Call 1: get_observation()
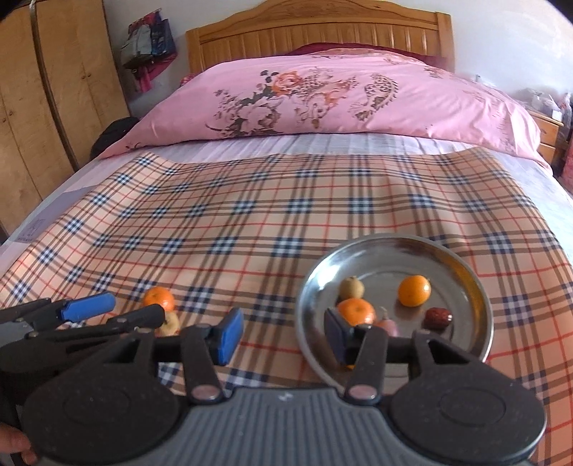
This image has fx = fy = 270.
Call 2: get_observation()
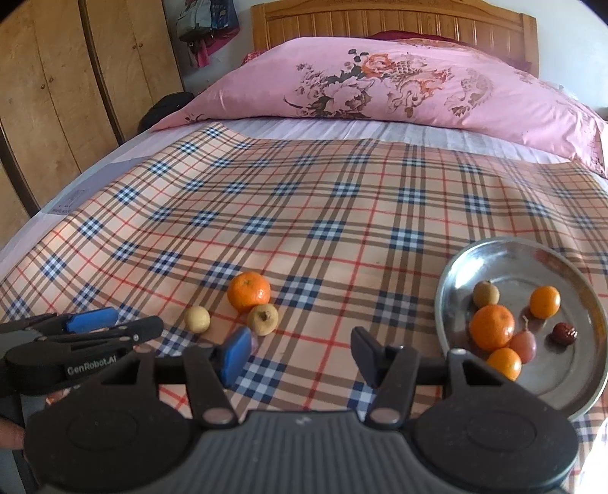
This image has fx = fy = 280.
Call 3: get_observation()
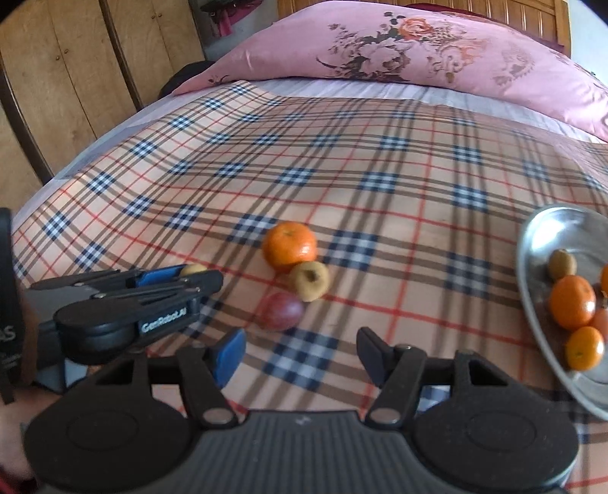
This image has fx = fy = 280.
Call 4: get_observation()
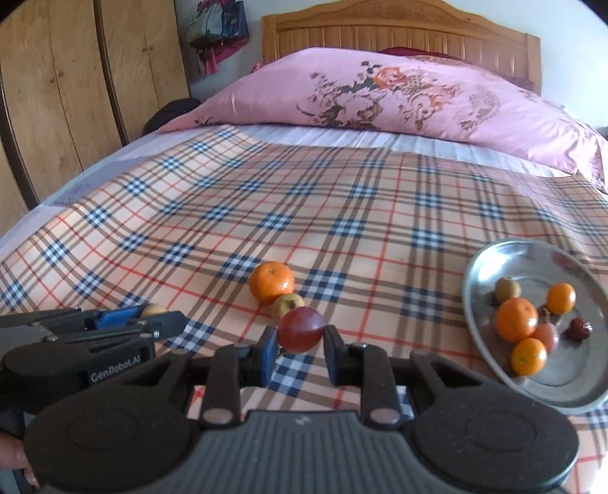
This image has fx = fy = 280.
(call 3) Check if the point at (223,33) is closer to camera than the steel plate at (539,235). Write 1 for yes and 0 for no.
0
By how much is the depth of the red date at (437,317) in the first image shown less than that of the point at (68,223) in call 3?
6.5cm
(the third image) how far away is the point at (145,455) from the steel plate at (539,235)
about 27.9cm
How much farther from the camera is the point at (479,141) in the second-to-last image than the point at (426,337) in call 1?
23.0cm
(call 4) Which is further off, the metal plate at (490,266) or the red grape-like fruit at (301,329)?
the metal plate
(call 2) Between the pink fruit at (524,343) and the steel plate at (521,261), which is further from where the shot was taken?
the steel plate
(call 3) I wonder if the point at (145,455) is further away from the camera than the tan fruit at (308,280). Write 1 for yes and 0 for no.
0
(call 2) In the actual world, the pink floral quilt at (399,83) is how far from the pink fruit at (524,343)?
about 69.2cm
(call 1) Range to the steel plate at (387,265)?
about 31.0cm
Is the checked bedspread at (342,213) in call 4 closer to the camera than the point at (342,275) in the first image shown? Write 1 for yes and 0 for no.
0
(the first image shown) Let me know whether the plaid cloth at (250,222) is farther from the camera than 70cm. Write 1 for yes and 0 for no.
0
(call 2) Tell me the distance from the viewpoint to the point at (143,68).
about 148.0cm
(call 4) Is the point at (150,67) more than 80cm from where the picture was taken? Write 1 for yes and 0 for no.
1
